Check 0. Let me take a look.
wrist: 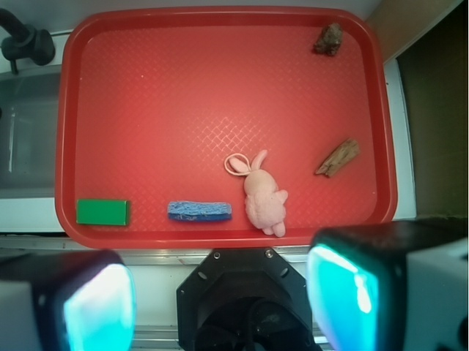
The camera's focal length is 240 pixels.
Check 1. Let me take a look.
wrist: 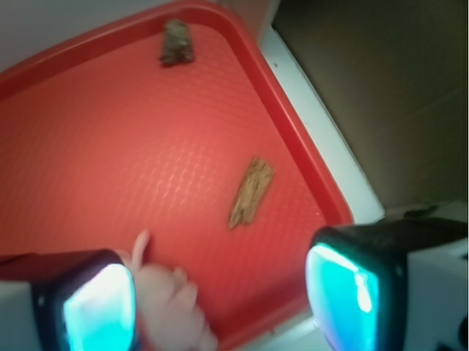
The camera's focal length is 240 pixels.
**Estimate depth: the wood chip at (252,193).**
roughly 22.2 cm

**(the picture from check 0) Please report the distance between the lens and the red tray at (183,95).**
roughly 31.5 cm

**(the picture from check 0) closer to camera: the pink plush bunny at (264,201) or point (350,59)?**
the pink plush bunny at (264,201)

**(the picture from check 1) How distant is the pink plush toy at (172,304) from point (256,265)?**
roughly 8.0 cm

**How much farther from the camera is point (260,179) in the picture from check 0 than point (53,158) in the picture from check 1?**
7.2 cm

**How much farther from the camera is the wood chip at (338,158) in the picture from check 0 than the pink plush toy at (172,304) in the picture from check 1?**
12.3 cm

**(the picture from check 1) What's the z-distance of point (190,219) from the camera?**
roughly 21.8 cm

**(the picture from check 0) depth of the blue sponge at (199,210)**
roughly 28.2 cm

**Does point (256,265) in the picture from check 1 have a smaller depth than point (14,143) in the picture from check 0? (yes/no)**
yes

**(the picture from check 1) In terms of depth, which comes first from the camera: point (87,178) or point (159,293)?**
point (159,293)

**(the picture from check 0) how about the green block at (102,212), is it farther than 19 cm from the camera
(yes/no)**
yes

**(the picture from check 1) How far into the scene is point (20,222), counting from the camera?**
roughly 20.1 cm

